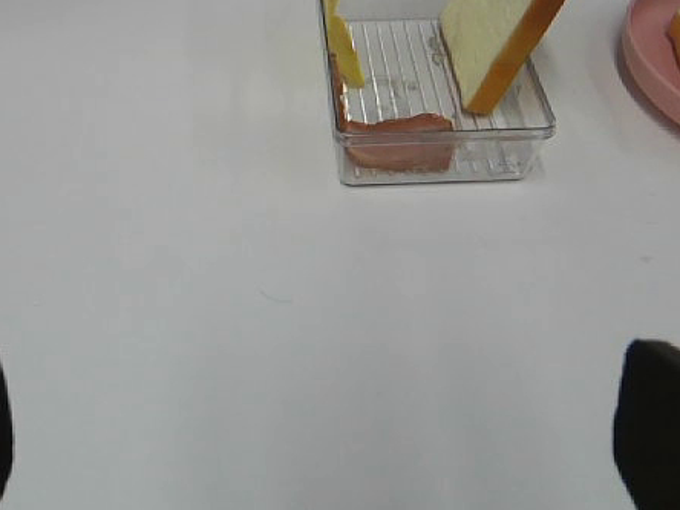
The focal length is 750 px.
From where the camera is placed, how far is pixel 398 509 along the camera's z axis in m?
0.358

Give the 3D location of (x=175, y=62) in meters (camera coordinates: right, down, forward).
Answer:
(-0.120, -0.140, 0.539)

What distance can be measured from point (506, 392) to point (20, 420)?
241mm

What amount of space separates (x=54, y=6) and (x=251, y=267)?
0.970 feet

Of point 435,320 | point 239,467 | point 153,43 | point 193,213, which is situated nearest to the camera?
point 239,467

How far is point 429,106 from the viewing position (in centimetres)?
52.5

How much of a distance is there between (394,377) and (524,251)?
0.384ft

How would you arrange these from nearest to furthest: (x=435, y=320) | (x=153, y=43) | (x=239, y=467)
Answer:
(x=239, y=467), (x=435, y=320), (x=153, y=43)

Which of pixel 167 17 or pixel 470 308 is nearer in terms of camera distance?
pixel 470 308

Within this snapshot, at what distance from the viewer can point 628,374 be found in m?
0.121

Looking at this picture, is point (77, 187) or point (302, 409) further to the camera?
point (77, 187)

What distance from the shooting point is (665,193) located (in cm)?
48.7

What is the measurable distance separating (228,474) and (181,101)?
0.263 meters

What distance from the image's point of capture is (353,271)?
437 millimetres

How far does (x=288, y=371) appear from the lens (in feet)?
1.301

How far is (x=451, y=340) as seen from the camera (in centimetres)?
41.3

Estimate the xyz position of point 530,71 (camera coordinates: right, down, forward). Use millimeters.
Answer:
(125, -120, 493)

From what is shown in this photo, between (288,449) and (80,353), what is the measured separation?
0.121 m

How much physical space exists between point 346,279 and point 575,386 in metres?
0.132

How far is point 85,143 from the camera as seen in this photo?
0.486m

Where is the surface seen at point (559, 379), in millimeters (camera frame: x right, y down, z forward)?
(113, 64, 403)

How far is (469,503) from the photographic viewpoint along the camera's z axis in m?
0.362

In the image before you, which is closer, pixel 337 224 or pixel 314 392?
pixel 314 392
